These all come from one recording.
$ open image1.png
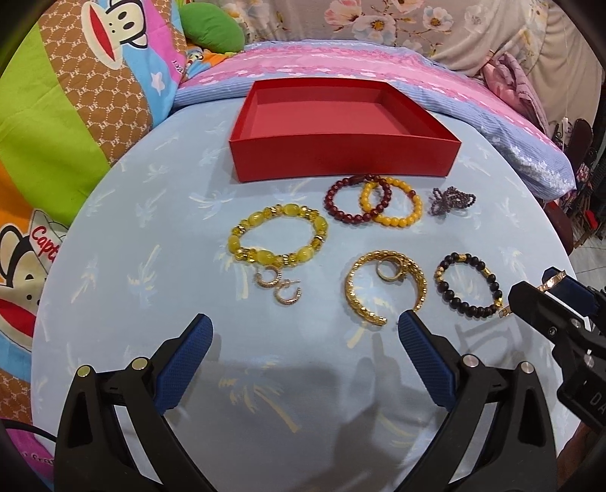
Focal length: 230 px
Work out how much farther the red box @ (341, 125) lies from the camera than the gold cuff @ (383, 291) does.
5.7in
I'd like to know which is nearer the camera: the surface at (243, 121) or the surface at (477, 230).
the surface at (477, 230)
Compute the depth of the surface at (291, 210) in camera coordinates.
7.7in
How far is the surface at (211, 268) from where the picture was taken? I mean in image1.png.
6.6in
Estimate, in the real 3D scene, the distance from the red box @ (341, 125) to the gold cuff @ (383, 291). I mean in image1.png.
9.9in
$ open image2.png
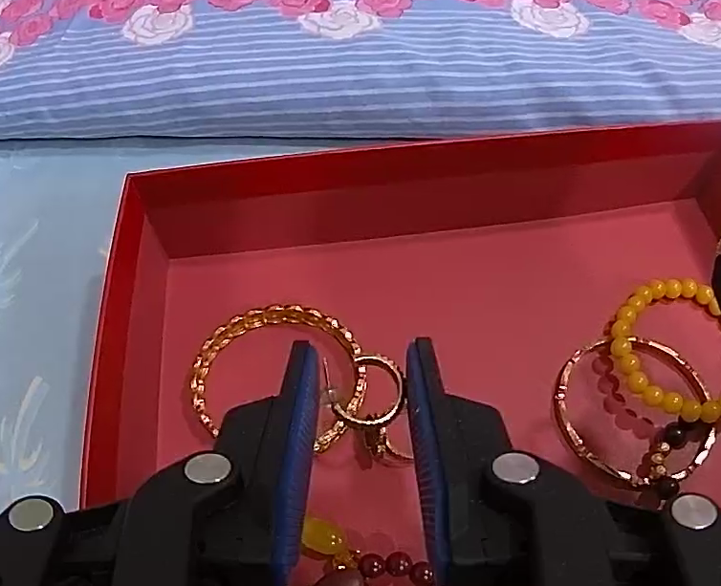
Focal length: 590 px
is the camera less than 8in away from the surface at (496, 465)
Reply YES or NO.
YES
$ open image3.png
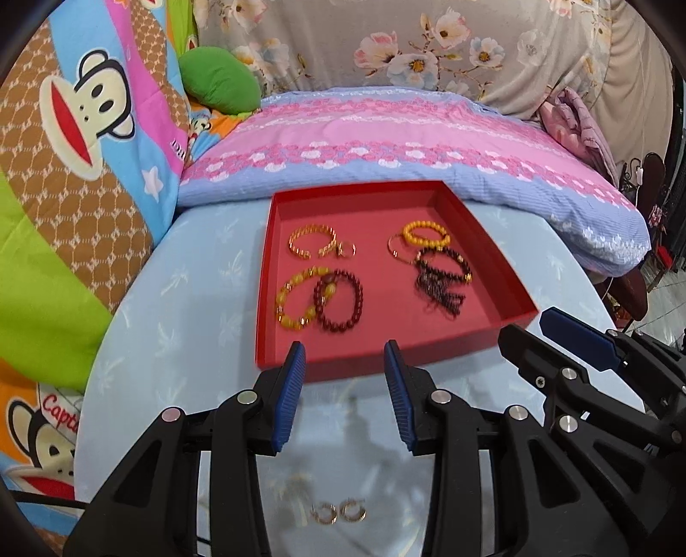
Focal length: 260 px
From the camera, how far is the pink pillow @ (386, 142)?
19.3in
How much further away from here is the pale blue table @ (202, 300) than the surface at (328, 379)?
2.6in
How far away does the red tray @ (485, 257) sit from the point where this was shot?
10.5in
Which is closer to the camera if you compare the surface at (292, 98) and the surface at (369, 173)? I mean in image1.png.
the surface at (369, 173)
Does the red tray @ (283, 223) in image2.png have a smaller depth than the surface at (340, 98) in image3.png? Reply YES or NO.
YES
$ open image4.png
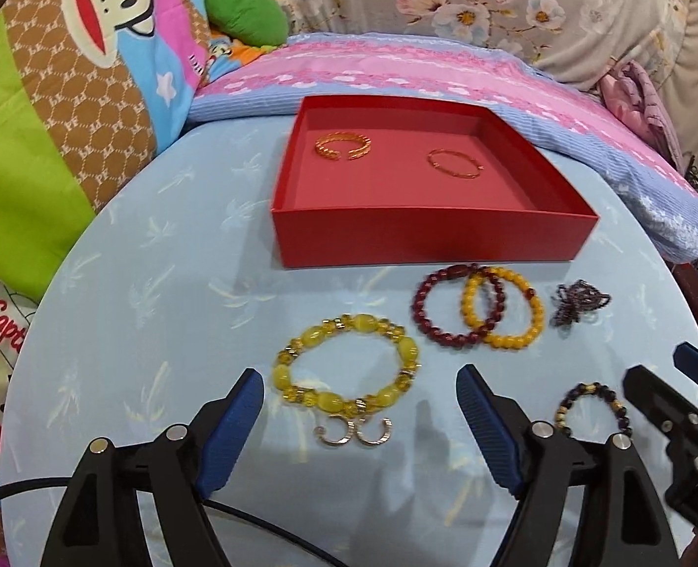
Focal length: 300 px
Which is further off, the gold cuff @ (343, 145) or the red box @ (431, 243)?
the gold cuff
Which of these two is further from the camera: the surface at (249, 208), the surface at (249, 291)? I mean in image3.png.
the surface at (249, 208)
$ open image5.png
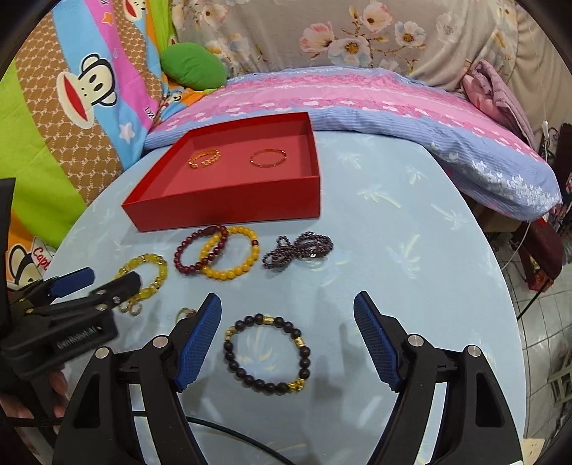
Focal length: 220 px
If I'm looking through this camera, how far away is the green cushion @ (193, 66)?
25.8in
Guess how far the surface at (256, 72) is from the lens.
36.9in
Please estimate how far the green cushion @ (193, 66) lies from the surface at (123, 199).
29.0in
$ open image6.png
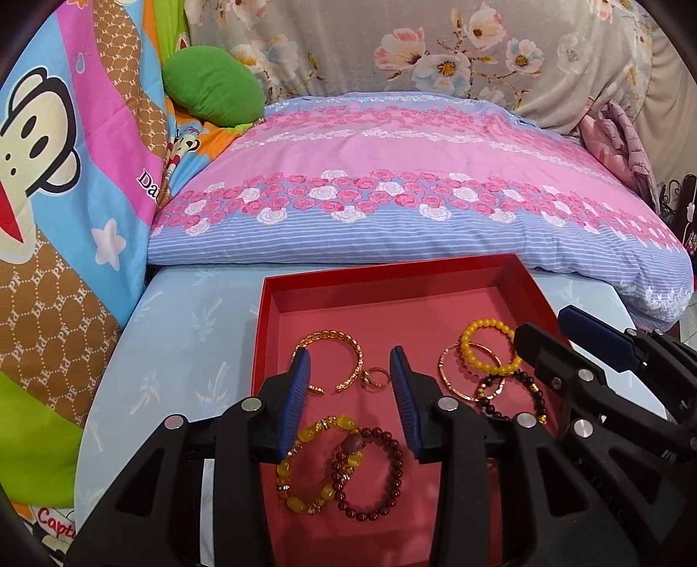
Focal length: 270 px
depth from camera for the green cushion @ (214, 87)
18.8in
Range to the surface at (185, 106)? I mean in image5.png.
24.6in
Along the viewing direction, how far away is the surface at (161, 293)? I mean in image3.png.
11.0in
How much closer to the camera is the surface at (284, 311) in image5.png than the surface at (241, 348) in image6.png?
2.5in
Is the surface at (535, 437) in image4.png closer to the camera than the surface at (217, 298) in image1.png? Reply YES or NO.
YES
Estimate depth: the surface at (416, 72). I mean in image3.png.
32.2in
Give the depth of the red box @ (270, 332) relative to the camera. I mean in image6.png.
8.3in
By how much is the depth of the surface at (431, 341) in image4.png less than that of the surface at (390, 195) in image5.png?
2.9in
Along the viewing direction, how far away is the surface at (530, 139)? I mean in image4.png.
14.0in
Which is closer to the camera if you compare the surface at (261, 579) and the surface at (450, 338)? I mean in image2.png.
the surface at (261, 579)
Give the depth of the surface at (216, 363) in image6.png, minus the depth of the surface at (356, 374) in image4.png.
2.4in
